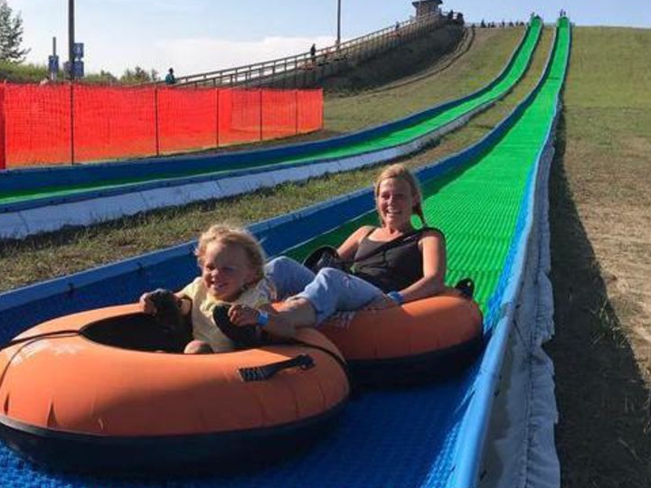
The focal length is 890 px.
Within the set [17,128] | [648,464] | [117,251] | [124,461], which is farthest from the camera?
[17,128]

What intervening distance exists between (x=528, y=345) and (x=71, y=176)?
24.8 ft

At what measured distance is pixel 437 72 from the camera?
3990cm

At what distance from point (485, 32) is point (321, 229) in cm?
4778

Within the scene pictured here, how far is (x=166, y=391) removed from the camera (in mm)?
2780

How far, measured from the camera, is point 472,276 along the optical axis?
20.3 feet

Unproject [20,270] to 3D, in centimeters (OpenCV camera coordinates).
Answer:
(-211, 19, 627)

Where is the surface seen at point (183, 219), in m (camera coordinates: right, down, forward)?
(-1.37, -0.24, 8.66)

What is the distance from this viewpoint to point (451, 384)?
3969mm

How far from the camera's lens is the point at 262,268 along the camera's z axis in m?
3.35

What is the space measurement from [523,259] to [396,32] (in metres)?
42.5

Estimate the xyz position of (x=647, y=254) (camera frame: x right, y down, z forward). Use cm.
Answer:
(279, 9, 762)

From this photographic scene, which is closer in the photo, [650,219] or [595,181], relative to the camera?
[650,219]

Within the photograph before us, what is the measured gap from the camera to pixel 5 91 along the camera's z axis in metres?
12.1

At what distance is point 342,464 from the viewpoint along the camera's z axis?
10.2ft

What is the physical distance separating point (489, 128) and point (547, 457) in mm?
18246

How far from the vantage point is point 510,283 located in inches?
189

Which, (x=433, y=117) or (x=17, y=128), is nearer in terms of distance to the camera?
(x=17, y=128)

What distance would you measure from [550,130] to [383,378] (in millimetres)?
15149

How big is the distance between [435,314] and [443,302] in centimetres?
12

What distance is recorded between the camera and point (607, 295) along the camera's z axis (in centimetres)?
608

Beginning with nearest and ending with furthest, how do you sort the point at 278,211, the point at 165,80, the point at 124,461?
the point at 124,461, the point at 278,211, the point at 165,80

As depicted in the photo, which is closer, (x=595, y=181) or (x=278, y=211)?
(x=278, y=211)
